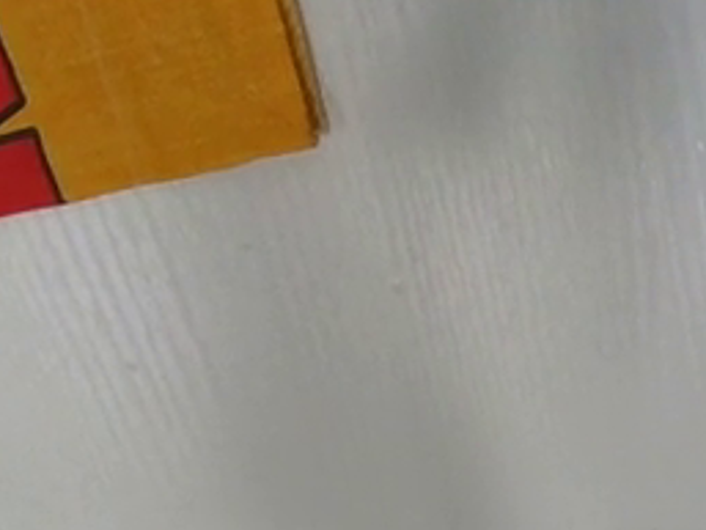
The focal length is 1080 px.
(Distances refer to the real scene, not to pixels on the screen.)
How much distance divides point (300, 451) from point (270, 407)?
0.57 inches

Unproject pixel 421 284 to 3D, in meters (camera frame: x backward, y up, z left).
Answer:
(-0.256, -0.005, -0.016)

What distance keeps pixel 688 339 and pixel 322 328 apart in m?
0.086

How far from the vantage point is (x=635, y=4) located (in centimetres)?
22.3

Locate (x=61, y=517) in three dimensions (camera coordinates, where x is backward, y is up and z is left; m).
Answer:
(-0.311, -0.075, 0.086)

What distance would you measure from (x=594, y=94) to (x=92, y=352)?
0.144 m

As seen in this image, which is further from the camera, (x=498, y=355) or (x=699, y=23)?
(x=498, y=355)

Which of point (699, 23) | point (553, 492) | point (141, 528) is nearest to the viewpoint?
point (699, 23)

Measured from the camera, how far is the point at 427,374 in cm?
26.5

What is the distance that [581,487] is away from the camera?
266 mm

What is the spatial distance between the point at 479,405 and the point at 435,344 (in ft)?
0.063

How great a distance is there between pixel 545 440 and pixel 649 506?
3.1 cm

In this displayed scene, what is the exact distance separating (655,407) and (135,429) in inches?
5.41

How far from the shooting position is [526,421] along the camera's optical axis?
263 mm

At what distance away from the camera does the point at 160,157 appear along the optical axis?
259 mm

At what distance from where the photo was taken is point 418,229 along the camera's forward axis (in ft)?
0.825

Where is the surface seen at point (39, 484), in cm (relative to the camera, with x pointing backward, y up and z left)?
(-30.8, -6.4, 9.2)

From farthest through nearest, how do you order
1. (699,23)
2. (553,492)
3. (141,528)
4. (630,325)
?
(141,528)
(553,492)
(630,325)
(699,23)

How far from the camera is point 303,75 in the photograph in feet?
0.802

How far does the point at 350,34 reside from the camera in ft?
0.786

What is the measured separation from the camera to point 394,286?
0.848ft

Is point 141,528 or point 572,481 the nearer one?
point 572,481

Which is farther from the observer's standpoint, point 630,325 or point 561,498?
point 561,498
